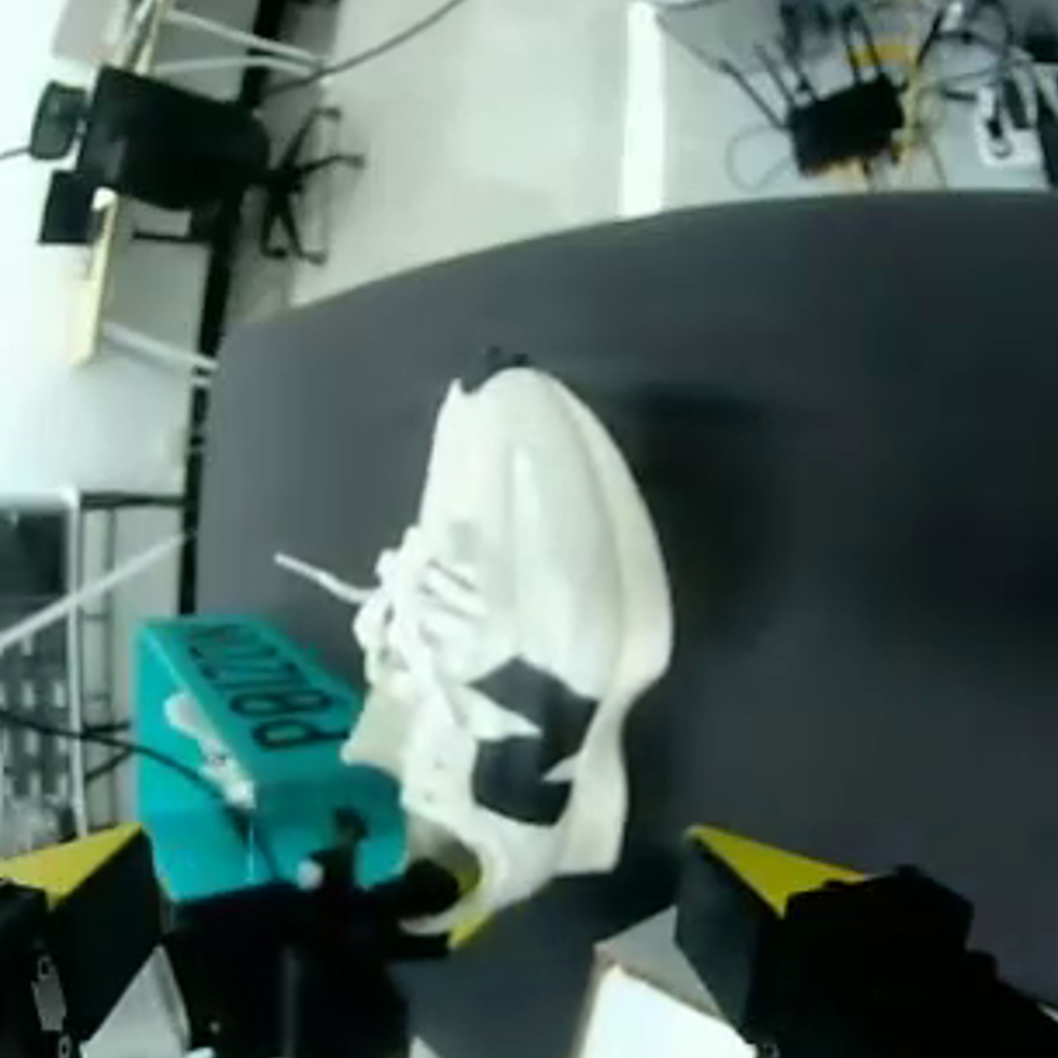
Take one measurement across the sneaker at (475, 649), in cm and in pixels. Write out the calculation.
True span: about 13.8 cm
Edge pixels: (369, 691), (663, 576)
Span in pixels = sqrt((663 - 369)^2 + (691 - 576)^2) = 316 px
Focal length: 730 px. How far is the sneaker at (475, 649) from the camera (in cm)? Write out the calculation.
Depth = focal length * true span / span in pixels = 730 * 13.8 / 316 = 31.9 cm
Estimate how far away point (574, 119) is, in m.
1.436
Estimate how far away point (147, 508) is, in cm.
317.2
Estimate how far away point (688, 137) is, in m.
1.123
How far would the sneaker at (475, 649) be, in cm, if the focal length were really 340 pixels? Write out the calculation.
Depth = focal length * true span / span in pixels = 340 * 13.8 / 316 = 14.8 cm
